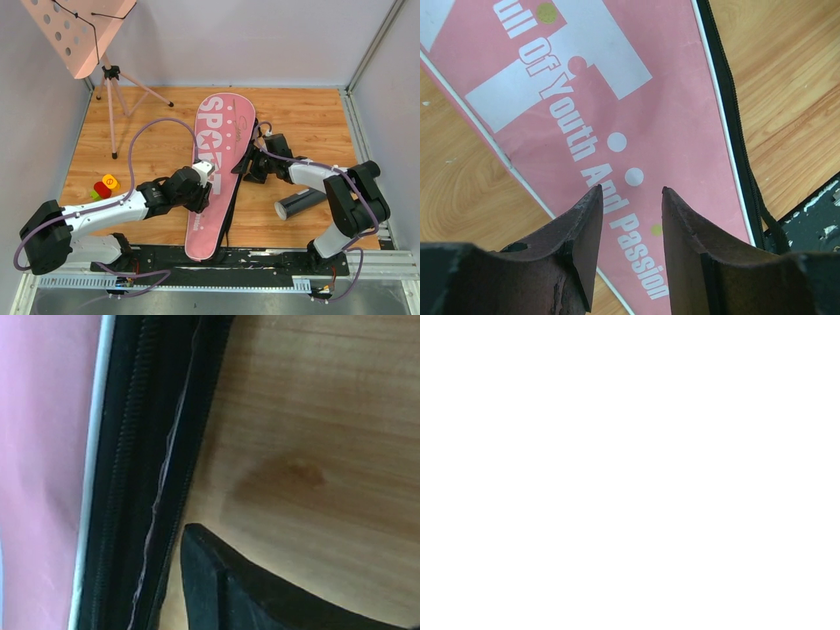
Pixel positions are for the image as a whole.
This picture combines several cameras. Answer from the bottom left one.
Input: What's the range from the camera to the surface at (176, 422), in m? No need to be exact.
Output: 0.13 meters
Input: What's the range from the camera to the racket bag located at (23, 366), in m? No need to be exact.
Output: 0.13 meters
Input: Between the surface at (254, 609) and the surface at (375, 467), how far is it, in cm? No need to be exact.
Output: 6 centimeters
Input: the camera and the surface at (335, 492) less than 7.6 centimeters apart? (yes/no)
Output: No
